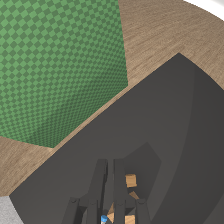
Operator: Would you say the block at x=131, y=180 lies more than 0.12 meters from where the camera is? Write 1 for yes and 0 for no.
Robot: 1
Operator: Give the depth of pixel x=125, y=14 relative to the camera. Report lengths in metres. Use a full sentence.
Robot: Pixel x=125, y=14 is at a depth of 1.677 meters.
Operator: Which one is farther, camera-wise: pixel x=157, y=153 or pixel x=154, y=83? Use a full sentence.
Robot: Depth comparison of pixel x=157, y=153 and pixel x=154, y=83: the farther is pixel x=154, y=83.
Operator: Can you tell how much farther the camera is from pixel x=149, y=26 than from pixel x=123, y=120 in metres? Use a full sentence.
Robot: With pixel x=123, y=120 set to zero depth, pixel x=149, y=26 sits at 1.103 meters.
